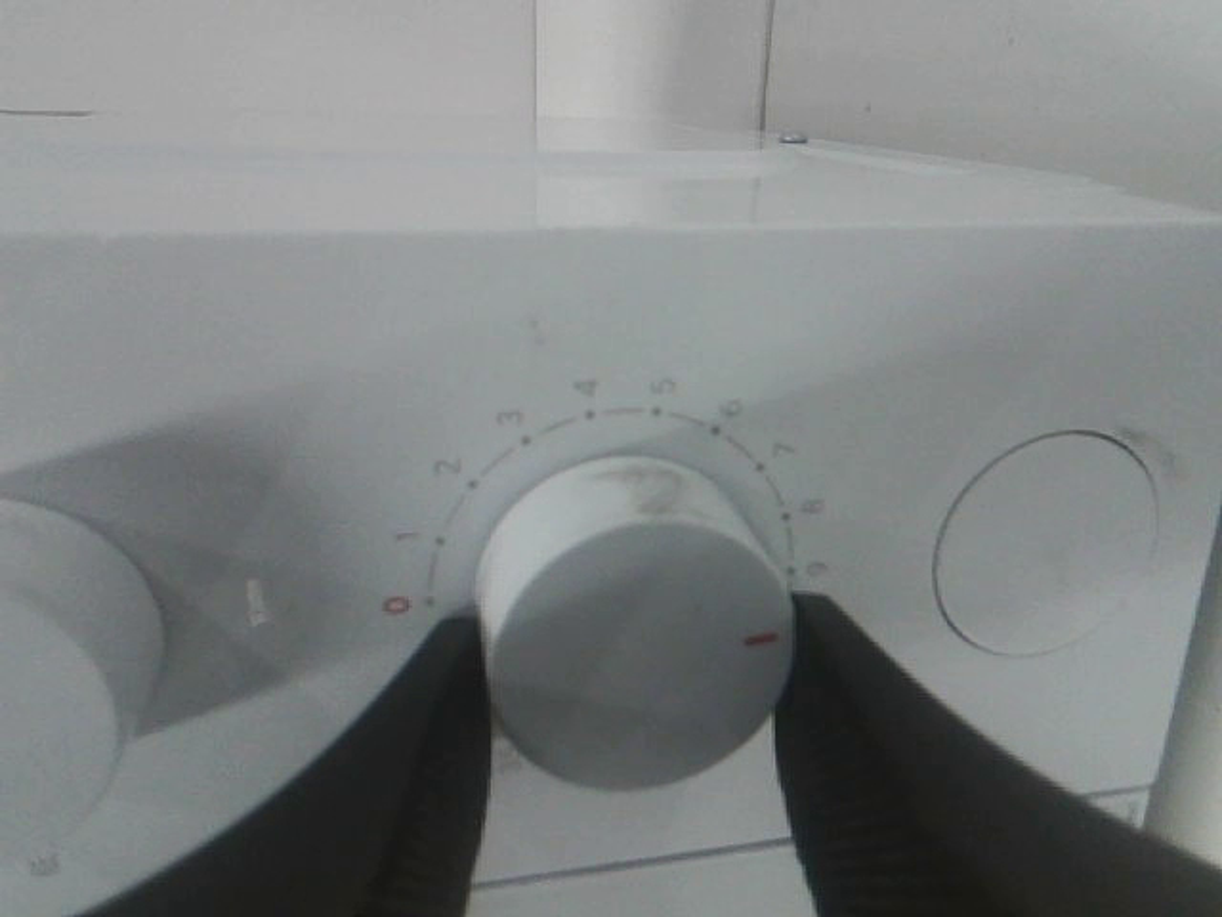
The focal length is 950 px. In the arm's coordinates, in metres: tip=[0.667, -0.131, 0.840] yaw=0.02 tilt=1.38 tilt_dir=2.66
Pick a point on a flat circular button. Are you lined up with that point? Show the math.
Flat circular button: pixel (1043, 543)
Where the gripper would land, going straight down: (651, 747)
Gap right in the picture ≈ -0.002 m
Gap up in the picture ≈ 0.024 m
Picture right, in the arm's axes = (cos(yaw), sin(yaw)) = (cos(0.02), sin(0.02)) = (1.000, 0.020)
Picture up, in the arm's axes = (-sin(yaw), cos(yaw)) = (-0.020, 1.000)
Move = gap right × picture right + gap up × picture up = -0.002 × (1.000, 0.020) + 0.024 × (-0.020, 1.000) = (-0.002, 0.024) m
Goal = tip + move = (0.667, -0.131) + (-0.002, 0.024) = (0.665, -0.107) m
Length of the move = √((-0.002)² + 0.024²) = 0.024 m
Lined up (within 0.02 m)? 0.024 ≥ 0.02, so no
